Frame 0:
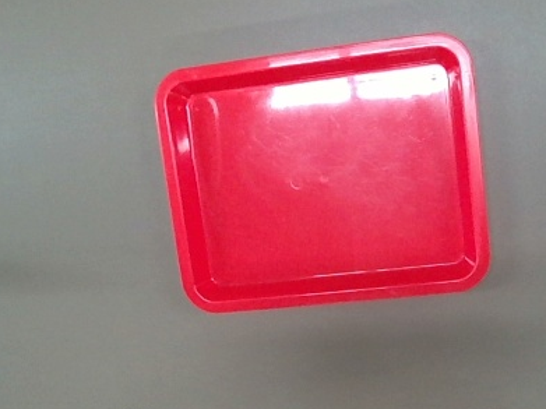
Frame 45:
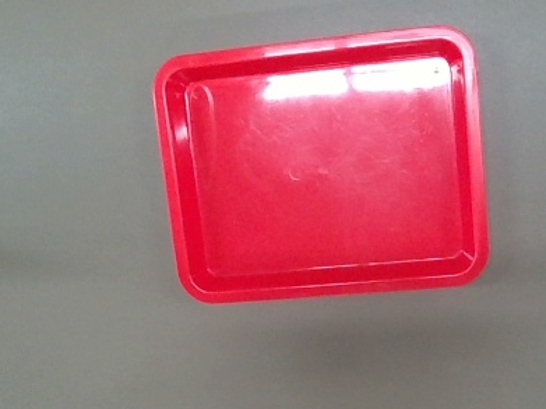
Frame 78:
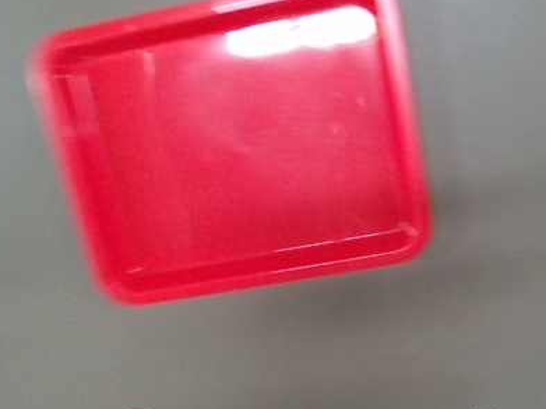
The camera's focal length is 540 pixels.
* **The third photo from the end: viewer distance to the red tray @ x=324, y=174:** 23.3 in
